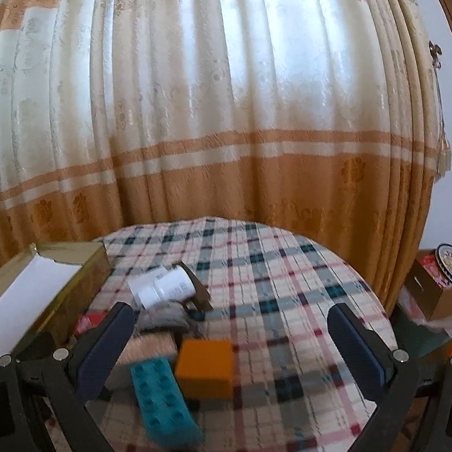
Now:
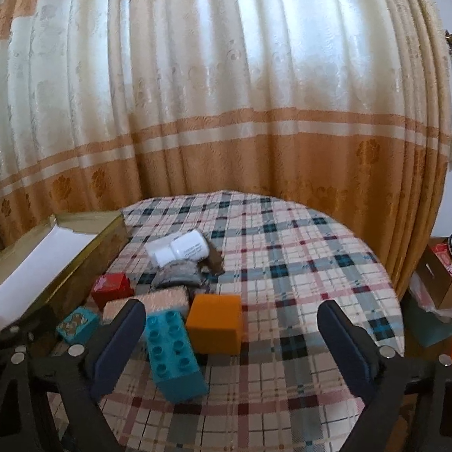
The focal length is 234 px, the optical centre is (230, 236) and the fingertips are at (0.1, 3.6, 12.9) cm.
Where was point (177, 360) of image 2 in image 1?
[170, 413]
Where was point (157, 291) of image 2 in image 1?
[142, 336]
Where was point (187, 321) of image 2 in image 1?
[177, 369]
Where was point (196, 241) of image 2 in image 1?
[181, 279]
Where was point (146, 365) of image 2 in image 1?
[137, 410]
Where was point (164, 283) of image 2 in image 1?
[150, 327]
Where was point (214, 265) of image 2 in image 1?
[200, 303]
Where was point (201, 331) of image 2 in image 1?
[192, 379]
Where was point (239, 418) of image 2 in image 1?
out of view
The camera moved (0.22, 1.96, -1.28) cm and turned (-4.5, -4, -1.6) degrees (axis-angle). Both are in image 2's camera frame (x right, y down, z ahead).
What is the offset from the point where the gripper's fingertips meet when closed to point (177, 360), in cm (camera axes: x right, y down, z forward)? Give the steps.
Match in image 1: (170, 413)
Lens distortion: too large to triangulate
Depth by eye ≈ 13.5 cm
Right of the camera ≈ -3.4 cm
Down from the camera ≈ 8.1 cm
From the fingertips = (right, down, depth) − fingertips = (-3.4, 8.1, 13.5) − (0.1, 3.6, 12.9) = (-3.5, 4.5, 0.6) cm
Between the fingers? no
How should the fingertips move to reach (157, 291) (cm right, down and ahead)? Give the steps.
Match in image 1: (142, 336)
Lens distortion: too large to triangulate
Depth by eye ≈ 19.8 cm
Right of the camera ≈ -6.5 cm
Down from the camera ≈ 4.9 cm
From the fingertips = (right, down, depth) − fingertips = (-6.5, 4.9, 19.8) − (0.1, 3.6, 12.9) = (-6.6, 1.3, 6.9) cm
Between the fingers? no
